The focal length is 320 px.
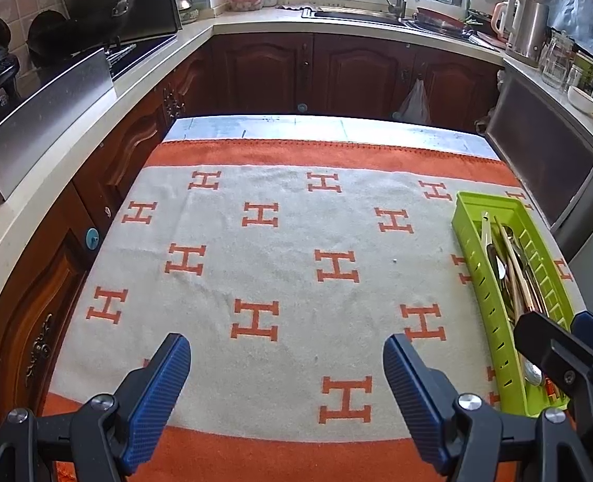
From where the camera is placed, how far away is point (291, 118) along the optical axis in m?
0.598

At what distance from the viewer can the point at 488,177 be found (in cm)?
49.8

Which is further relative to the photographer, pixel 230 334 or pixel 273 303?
pixel 273 303

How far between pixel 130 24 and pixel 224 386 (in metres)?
1.085

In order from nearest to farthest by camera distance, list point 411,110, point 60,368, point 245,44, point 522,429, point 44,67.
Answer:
1. point 522,429
2. point 60,368
3. point 44,67
4. point 245,44
5. point 411,110

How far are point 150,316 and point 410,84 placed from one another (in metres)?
1.142

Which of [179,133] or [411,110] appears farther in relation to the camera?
[411,110]

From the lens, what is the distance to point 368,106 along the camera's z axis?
1122 millimetres

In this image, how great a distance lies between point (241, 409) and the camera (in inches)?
10.01

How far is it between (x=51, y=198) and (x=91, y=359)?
22.5cm

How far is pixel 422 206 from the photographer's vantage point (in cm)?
43.5

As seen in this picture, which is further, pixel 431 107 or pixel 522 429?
pixel 431 107

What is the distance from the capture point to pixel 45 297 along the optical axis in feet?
1.157

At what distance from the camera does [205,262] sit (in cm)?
36.2

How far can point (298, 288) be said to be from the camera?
0.342 meters

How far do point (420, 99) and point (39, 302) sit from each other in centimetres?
124.5

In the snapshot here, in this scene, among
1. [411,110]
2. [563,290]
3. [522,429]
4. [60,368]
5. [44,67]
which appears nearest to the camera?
[522,429]

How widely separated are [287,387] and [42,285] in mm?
367

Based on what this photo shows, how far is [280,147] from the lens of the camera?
52.2 cm

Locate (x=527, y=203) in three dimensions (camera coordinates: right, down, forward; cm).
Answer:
(40.9, -6.9, 45.8)

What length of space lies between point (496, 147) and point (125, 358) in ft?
4.185

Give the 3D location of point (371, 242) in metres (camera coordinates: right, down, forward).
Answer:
(0.092, 0.002, 0.388)

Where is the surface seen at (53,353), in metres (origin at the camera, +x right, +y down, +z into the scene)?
(-0.350, 0.161, 0.345)
